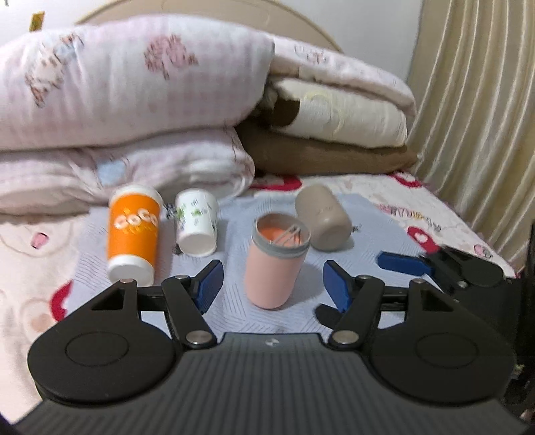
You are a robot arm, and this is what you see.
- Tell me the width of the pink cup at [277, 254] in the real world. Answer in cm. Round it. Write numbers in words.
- six centimetres
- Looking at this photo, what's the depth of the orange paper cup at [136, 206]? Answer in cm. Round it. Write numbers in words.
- thirty centimetres
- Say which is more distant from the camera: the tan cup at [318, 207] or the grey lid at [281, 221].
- the tan cup
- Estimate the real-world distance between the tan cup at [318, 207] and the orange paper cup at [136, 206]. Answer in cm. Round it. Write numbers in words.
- twenty-seven centimetres
